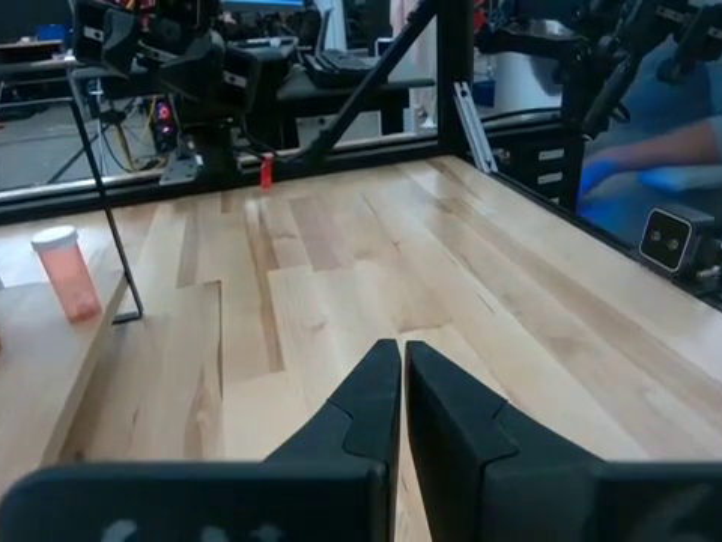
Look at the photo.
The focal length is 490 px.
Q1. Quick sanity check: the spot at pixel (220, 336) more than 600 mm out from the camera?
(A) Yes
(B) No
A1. (B) No

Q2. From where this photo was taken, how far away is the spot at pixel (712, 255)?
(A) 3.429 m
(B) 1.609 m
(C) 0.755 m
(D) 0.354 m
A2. (D) 0.354 m

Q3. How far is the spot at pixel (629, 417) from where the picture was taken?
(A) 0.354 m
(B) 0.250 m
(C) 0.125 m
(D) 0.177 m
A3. (B) 0.250 m

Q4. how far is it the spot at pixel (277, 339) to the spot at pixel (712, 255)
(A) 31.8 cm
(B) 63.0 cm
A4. (A) 31.8 cm

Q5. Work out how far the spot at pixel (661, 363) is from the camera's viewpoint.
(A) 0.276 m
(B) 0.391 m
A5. (A) 0.276 m

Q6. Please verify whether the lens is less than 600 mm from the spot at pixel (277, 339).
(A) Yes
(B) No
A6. (A) Yes

